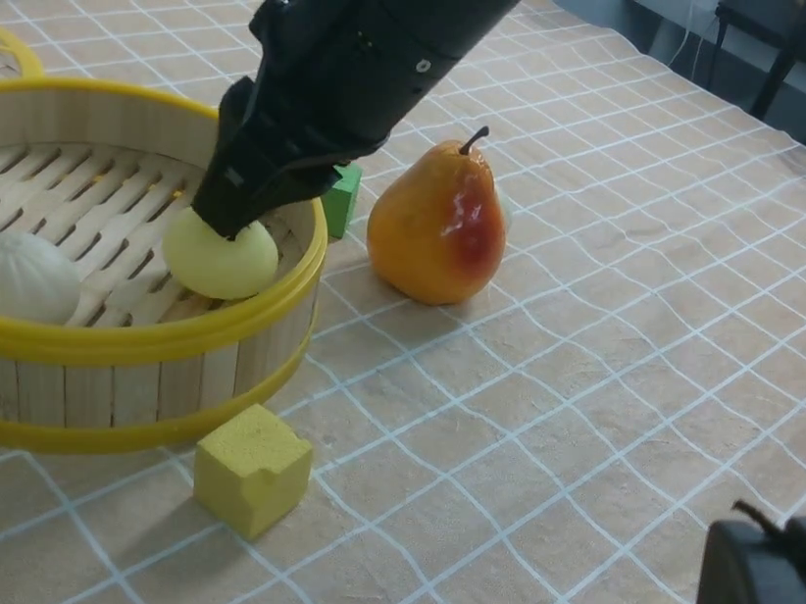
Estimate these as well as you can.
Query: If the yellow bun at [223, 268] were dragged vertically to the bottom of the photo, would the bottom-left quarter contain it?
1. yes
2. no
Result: 1.
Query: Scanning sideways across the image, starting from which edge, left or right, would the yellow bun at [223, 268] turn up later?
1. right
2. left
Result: 1.
